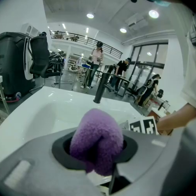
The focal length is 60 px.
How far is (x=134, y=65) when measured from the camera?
4.453 metres

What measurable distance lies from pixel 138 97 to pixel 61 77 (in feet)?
13.544

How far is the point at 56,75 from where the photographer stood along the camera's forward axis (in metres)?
0.895

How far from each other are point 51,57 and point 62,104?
3.065 feet

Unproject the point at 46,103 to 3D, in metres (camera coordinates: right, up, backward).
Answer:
(-0.219, -0.027, -0.197)

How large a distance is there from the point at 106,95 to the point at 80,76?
263.0cm

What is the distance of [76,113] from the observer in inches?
10.74

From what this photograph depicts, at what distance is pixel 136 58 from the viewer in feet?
13.721

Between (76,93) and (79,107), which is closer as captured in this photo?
(79,107)

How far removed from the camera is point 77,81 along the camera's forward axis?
243.8cm

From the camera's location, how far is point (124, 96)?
117.25 inches

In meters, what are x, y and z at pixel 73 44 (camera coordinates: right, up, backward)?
(-2.146, 4.799, -3.872)

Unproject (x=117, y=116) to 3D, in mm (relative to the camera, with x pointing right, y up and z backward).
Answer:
(132, -128, -380)

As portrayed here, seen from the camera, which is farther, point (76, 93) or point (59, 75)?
point (59, 75)

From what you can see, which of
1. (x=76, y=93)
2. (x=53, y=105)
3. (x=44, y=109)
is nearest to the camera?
(x=44, y=109)

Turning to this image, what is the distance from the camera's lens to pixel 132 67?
470.7 cm

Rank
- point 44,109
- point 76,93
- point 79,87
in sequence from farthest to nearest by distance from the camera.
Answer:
point 79,87, point 76,93, point 44,109

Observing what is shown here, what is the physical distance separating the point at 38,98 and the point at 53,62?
2.772 ft

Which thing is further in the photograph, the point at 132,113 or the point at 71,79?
the point at 71,79

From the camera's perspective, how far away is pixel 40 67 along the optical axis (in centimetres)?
58.9

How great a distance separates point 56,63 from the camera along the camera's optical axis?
0.727m

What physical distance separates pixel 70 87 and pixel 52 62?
1061 mm

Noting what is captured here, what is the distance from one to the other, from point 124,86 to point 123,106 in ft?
19.402
